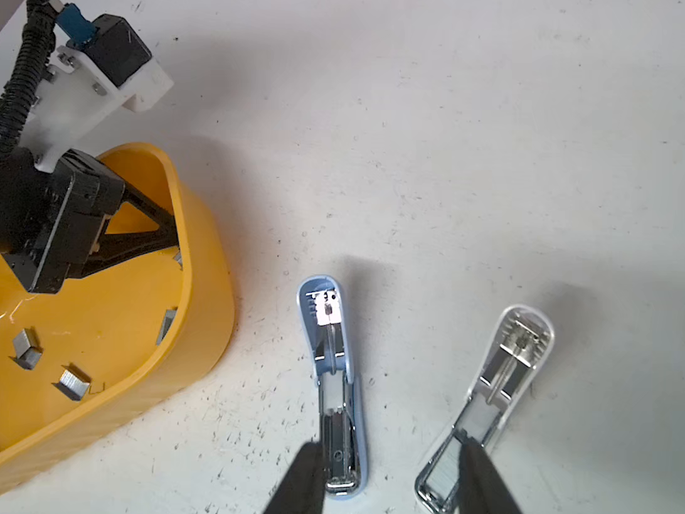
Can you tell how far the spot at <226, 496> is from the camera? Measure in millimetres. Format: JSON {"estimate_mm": 269}
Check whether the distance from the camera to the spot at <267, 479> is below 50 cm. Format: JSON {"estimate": true}
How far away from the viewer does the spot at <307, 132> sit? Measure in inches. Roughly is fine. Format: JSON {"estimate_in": 13}
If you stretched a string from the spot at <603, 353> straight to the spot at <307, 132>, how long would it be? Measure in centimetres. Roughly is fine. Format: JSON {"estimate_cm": 25}
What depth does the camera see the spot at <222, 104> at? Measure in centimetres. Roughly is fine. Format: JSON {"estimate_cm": 39}
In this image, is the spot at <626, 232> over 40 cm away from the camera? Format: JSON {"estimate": false}
